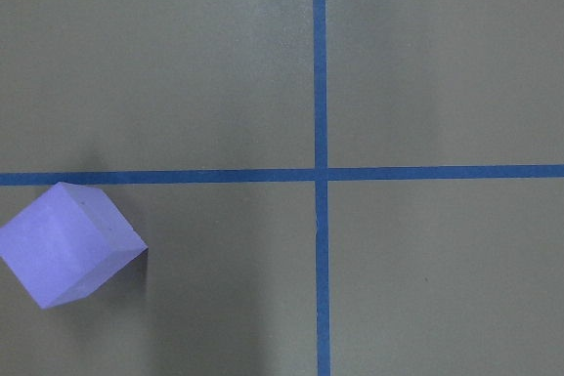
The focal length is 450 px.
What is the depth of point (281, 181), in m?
0.358
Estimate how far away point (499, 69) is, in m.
0.362
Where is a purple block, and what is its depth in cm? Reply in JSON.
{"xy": [70, 243], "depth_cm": 29.3}
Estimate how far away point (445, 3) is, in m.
0.365
